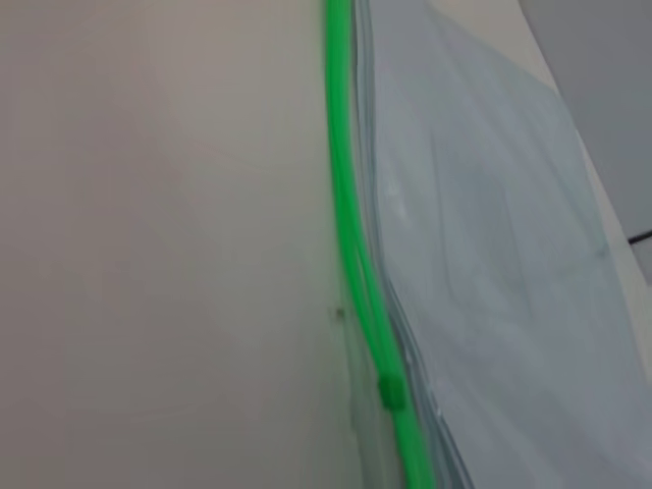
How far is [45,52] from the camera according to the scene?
0.594 ft

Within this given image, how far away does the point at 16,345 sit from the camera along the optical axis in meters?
0.15

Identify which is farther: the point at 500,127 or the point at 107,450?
the point at 500,127

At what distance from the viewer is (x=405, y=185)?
271mm

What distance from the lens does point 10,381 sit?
5.64 inches

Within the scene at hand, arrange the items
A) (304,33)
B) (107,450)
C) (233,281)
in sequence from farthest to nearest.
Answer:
(304,33)
(233,281)
(107,450)

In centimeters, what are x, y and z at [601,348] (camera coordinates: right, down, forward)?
(14.5, 5.5, 33.5)

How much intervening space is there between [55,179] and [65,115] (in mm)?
21

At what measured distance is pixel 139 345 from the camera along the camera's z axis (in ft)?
0.55

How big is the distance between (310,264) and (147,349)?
0.07 m

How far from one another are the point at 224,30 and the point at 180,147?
6.1cm

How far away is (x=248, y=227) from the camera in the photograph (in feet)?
0.67

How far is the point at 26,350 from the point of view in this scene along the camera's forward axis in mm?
148

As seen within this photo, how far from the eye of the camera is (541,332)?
0.983 ft

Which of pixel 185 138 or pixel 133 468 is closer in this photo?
pixel 133 468

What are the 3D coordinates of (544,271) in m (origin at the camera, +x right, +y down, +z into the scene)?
(0.111, 0.013, 0.326)

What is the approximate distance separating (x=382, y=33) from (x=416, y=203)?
0.09 m

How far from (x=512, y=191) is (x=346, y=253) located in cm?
14.3

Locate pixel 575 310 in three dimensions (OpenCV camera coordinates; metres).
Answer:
(0.129, 0.034, 0.331)

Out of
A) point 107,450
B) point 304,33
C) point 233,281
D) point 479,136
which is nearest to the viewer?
point 107,450

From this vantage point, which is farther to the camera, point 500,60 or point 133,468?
point 500,60

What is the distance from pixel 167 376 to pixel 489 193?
20.4 cm

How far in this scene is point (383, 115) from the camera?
11.00 inches
